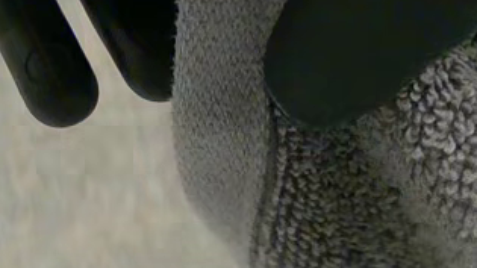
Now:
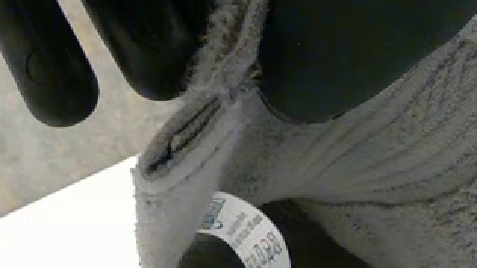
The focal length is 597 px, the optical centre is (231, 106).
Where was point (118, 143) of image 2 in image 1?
out of view
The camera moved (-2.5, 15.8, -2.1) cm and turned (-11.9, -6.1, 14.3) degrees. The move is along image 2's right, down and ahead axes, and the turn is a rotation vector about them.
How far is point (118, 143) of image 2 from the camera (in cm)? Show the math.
Same point in image 1: out of view, so can't triangulate
Estimated depth ≈ 70.4 cm
